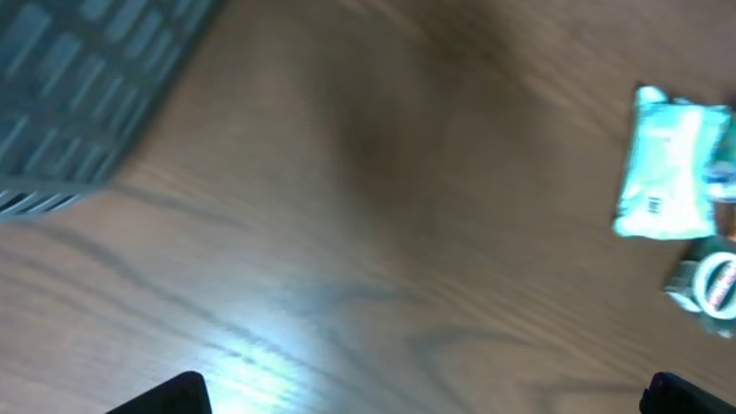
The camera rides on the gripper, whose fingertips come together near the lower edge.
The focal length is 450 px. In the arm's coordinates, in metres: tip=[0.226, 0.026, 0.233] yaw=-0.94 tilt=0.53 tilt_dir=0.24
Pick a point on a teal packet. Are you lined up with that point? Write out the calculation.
Teal packet: pixel (666, 207)
Spot straight below the gripper: (347, 294)
Offset right in the picture ≈ 0.249 m
Offset up in the picture ≈ 0.071 m
Picture right, in the arm's axes = (cos(yaw), sin(yaw)) = (cos(-0.94), sin(-0.94)) = (0.590, -0.808)
Picture up, in the arm's axes = (-sin(yaw), cos(yaw)) = (0.808, 0.590)
Move = offset right × picture right + offset up × picture up = 0.249 × (0.590, -0.808) + 0.071 × (0.808, 0.590) = (0.204, -0.159) m
Target = tip + move = (0.226, 0.026) + (0.204, -0.159) = (0.430, -0.133) m
Distance to move = √(0.204² + (-0.159)²) = 0.259 m
Lined up (within 0.02 m)? 0.259 ≥ 0.02, so no
